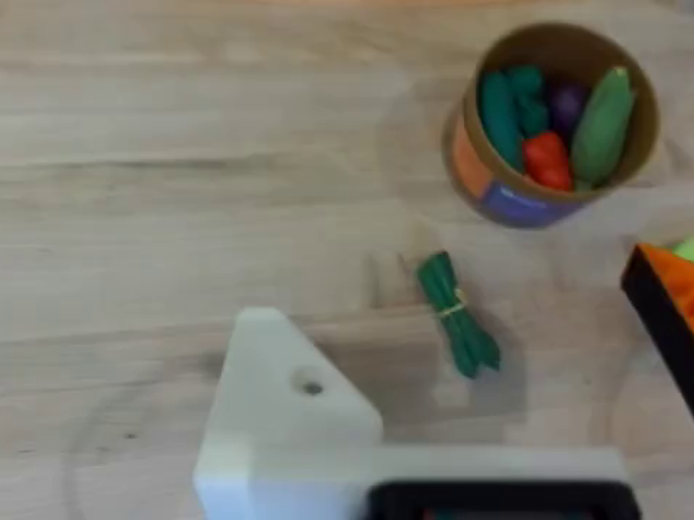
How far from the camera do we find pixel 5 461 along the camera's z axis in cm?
36.3

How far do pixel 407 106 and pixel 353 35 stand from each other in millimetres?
97

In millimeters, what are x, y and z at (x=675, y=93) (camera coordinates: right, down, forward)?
(338, -171, 522)

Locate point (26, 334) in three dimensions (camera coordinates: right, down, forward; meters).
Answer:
(-0.233, 0.054, 0.399)

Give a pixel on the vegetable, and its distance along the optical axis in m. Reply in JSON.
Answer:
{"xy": [457, 311], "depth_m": 0.416}

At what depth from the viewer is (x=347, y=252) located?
43.8 centimetres

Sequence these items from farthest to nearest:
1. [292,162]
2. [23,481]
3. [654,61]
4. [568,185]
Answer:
[654,61] → [292,162] → [568,185] → [23,481]

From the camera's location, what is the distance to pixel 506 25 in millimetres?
544

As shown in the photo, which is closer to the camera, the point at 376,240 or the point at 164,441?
the point at 164,441

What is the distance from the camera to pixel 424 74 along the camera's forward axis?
1.681ft

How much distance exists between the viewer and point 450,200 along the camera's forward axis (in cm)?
46.2

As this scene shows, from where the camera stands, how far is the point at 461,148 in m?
0.431

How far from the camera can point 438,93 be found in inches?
19.87

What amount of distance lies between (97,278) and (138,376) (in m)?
0.085

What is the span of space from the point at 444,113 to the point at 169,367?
1.076 ft

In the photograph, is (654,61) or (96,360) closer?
(96,360)

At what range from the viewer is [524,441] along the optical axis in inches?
15.47

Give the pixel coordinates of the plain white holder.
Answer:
(282, 419)

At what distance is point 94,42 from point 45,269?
0.225m
